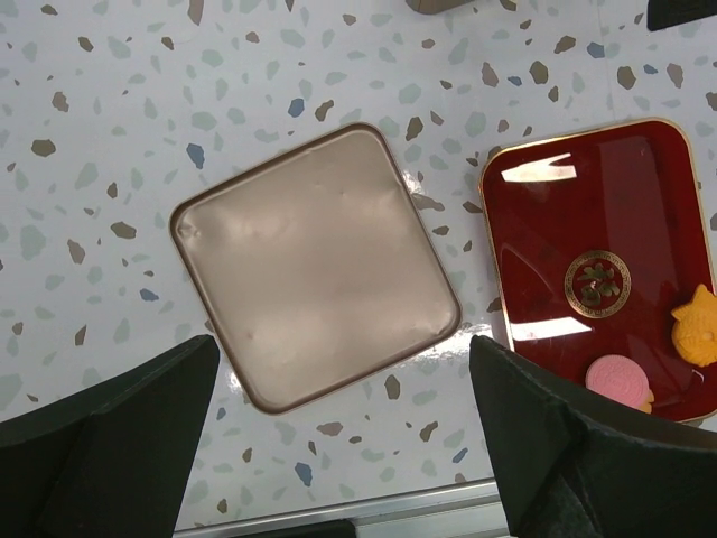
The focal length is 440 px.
After a left-right flip of the image, is the tan square lid located at (314, 263) to the left or right of the orange cookie located at (695, 325)?
1) left
2) right
-> 2)
A hand sweeping in sideways from the left side of the frame would come level with which one first, the pink cookie located at (620, 379) or the tan square lid located at (314, 263)?
1) the tan square lid
2) the pink cookie
-> 1)
To centre the red tray located at (583, 213) by extending the frame, which side should I extend, right or left?
1) left
2) right
-> 2)
